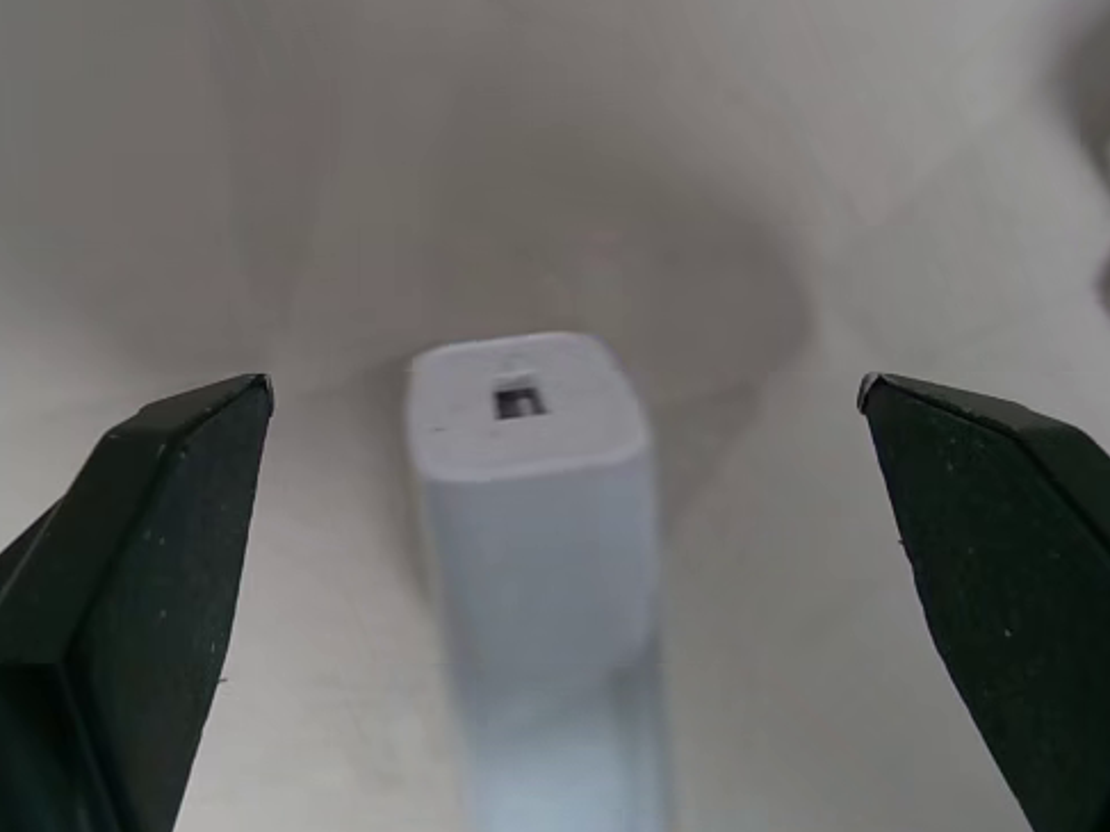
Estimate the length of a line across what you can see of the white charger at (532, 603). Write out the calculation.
Actual size ~ 2.3 cm
Edges: (438, 619), (658, 582)
Apparent size = sqrt((658 - 438)**2 + (619 - 582)**2) = 223 px
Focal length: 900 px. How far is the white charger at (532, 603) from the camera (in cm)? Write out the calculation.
Depth = focal length * actual size / apparent size = 900 * 2.3 / 223 = 9.3 cm
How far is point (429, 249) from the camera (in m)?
0.10
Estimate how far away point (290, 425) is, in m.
0.11
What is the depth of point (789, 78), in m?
0.10
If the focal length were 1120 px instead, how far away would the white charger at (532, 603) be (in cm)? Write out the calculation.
Depth = focal length * actual size / apparent size = 1120 * 2.3 / 223 = 11.6 cm
